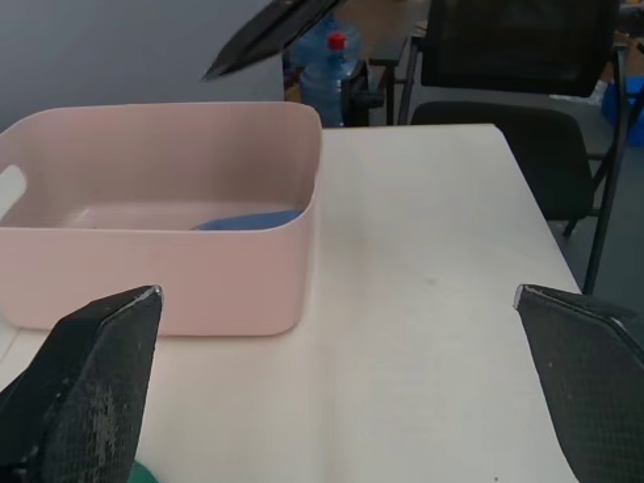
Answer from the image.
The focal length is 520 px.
So which is further, the point at (577, 42) or the point at (91, 205)?

the point at (577, 42)

Estimate the distance between the camera and the point at (443, 373). Roughly is fine. Spell it out.

twelve inches

Find the distance between the point at (553, 296) and the camera. Roughly is fine. Spell it out.

three inches

The point at (619, 453) or the point at (256, 26), farther from camera?

the point at (256, 26)

